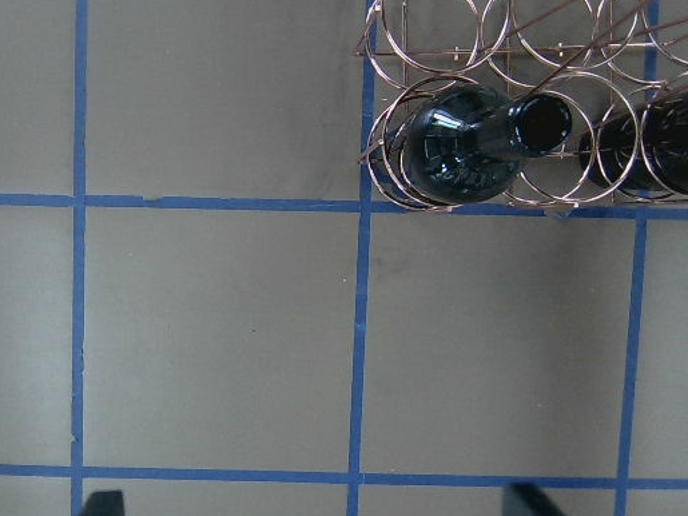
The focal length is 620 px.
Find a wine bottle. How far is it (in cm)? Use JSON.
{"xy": [466, 143], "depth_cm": 33.6}
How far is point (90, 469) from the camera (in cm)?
54.5
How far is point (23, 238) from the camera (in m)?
0.530
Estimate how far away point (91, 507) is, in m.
0.135
